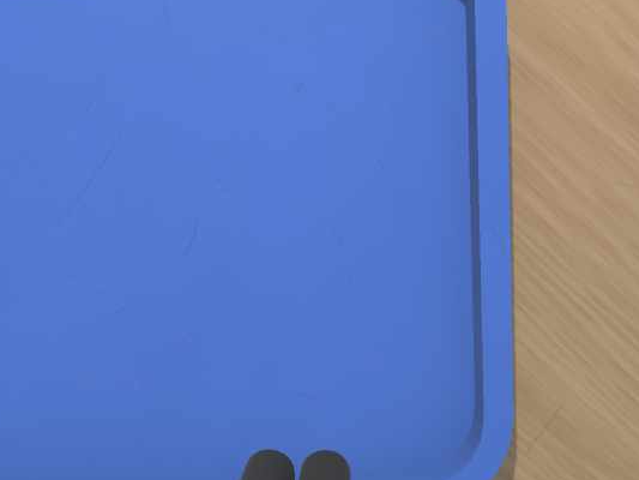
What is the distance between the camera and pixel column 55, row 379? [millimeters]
roughly 169 millimeters
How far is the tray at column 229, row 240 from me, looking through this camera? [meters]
roughly 0.166 meters
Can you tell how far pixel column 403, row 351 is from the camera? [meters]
roughly 0.168 meters
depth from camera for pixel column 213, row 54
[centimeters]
roughly 16.2 centimeters
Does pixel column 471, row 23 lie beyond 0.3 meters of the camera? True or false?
false
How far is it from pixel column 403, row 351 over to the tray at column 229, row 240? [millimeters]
roughly 54 millimeters
